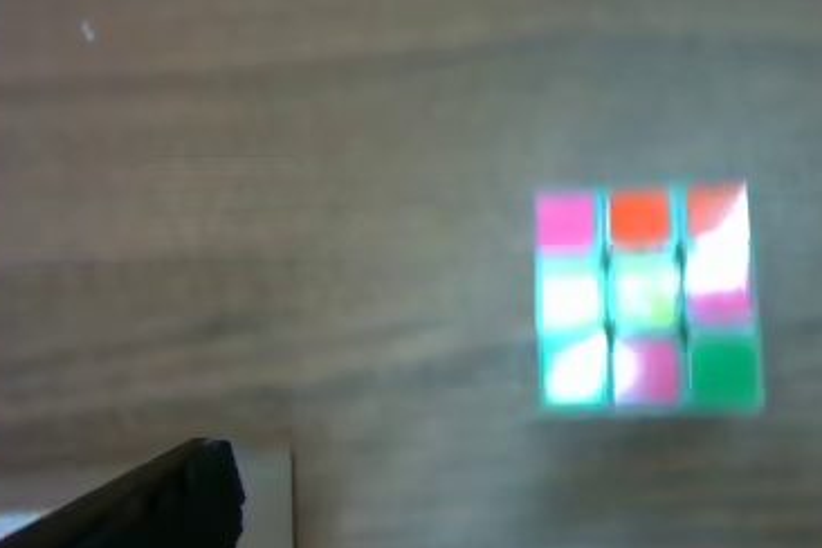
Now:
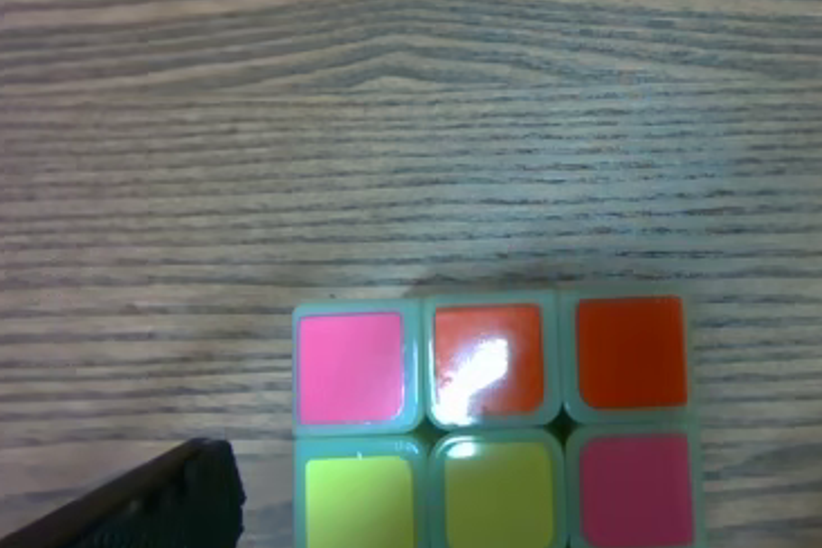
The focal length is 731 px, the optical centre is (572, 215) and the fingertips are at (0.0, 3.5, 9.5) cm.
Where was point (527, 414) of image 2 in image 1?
[660, 246]
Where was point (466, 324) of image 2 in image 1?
[628, 200]
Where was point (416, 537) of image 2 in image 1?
[601, 310]
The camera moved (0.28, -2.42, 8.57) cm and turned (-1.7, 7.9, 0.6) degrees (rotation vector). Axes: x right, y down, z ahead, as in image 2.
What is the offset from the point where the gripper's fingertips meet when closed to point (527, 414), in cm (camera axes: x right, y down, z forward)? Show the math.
In image 1: (660, 246)
Lens distortion: small
Without the rotation = (660, 246) rotated by (1.7, -7.9, -0.6) degrees = (559, 224)
Disparity in y = 224 − 414 = -190 px
Pixels from centre = 224 − 215 = 9 px
Depth = (focal length × move down − pixels from centre × move ahead) / disparity = (731 × (-2.42) − 9 × 8.57) / (-190) = (-1769.02 − 77.13) / (-190) = -1846.15 / (-190) = 9.7 cm
Right of the camera = (x − centre x) × depth / focal length = (527 − 572) × 9.7 / 731 = -0.6 cm
Down from the camera = (y − centre y) × depth / focal length = (414 − 215) × 9.7 / 731 = 2.6 cm
From the fingertips = (right, down, depth) − fingertips = (-0.6, 2.6, 9.7) − (0.0, 3.5, 9.5) = (-0.6, -0.9, 0.2) cm
Between the fingers? maybe
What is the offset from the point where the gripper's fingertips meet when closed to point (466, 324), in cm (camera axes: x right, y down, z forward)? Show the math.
In image 1: (628, 200)
Lens distortion: small
Without the rotation = (628, 200) rotated by (1.7, -7.9, -0.6) degrees = (527, 178)
Disparity in y = 178 − 324 = -146 px
Pixels from centre = 178 − 215 = -37 px
Depth = (focal length × move down − pixels from centre × move ahead) / disparity = (731 × (-2.42) − (-37) × 8.57) / (-146) = (-1769.02 − (-317.09)) / (-146) = -1451.93 / (-146) = 9.9 cm
Right of the camera = (x − centre x) × depth / focal length = (466 − 572) × 9.9 / 731 = -1.4 cm
Down from the camera = (y − centre y) × depth / focal length = (324 − 215) × 9.9 / 731 = 1.5 cm
From the fingertips = (right, down, depth) − fingertips = (-1.4, 1.5, 9.9) − (0.0, 3.5, 9.5) = (-1.4, -2.0, 0.4) cm
Between the fingers? maybe
